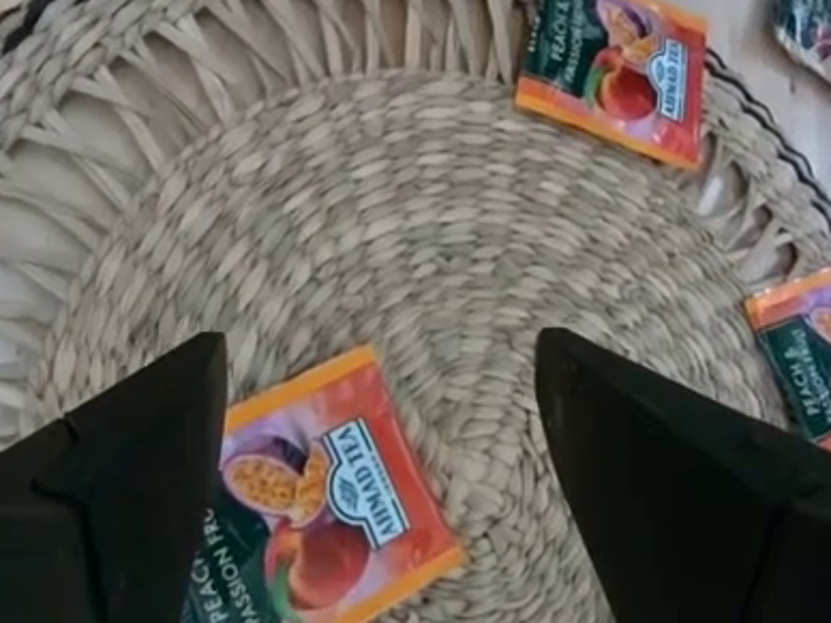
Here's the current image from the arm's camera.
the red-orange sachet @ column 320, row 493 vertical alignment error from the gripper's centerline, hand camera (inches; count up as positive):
-2.6
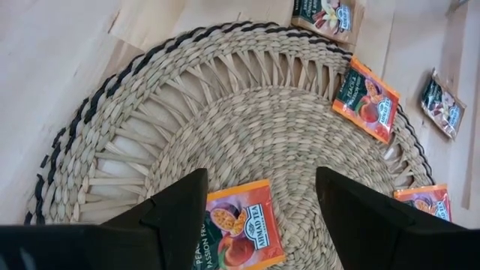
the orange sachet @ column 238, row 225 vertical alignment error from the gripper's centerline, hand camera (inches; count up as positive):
-2.7
